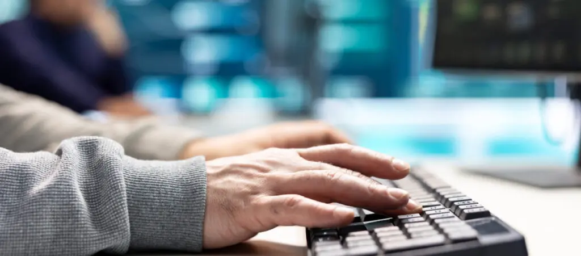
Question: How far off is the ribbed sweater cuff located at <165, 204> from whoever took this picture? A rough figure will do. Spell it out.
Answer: seven hundred fifty-four millimetres

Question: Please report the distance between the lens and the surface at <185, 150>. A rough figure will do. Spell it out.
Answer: one thousand forty-eight millimetres

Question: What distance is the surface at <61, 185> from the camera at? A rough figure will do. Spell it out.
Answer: seven hundred twenty-five millimetres

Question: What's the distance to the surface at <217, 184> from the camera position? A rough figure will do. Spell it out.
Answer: seven hundred eighty-two millimetres

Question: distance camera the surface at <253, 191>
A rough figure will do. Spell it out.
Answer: seven hundred seventy-five millimetres

